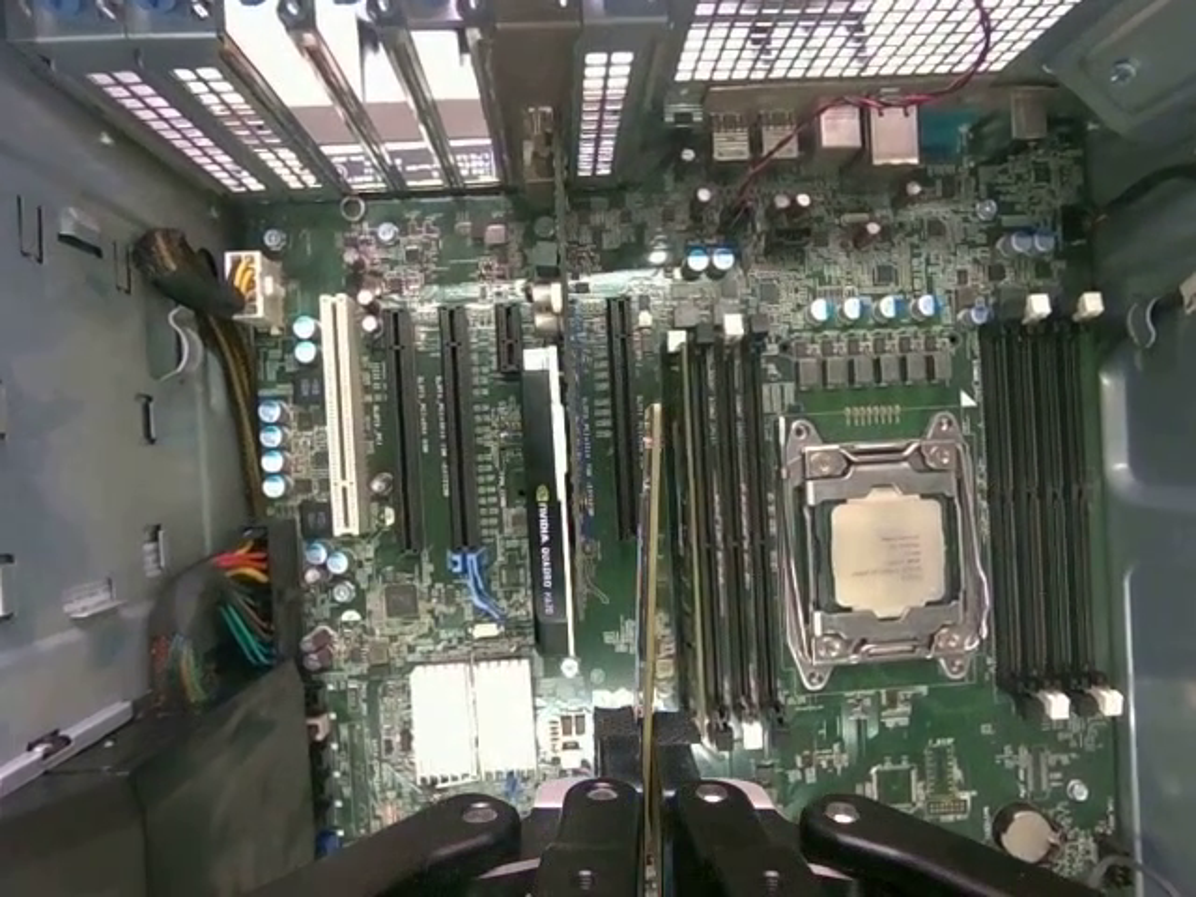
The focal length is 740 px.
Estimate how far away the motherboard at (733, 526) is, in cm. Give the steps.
Real size ~ 30.3 cm
Edge pixels: (306, 553), (1101, 504)
Apparent size = sqrt((1101 - 306)**2 + (553 - 504)**2) = 797 px
Distance = focal length * real size / apparent size = 740 * 30.3 / 797 = 28.1 cm
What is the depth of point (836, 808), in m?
0.11
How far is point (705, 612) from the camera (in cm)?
27.7
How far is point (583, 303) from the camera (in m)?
0.28
